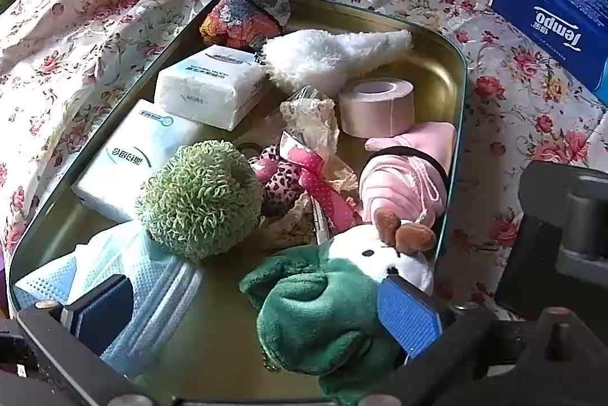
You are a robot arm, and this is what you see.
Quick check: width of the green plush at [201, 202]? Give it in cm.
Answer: 5.7 centimeters.
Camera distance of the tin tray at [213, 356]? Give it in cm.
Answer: 20.5 centimeters.
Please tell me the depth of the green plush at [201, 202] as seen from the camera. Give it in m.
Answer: 0.181 meters.
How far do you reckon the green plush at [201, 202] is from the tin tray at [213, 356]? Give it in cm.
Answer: 8.4 centimeters.
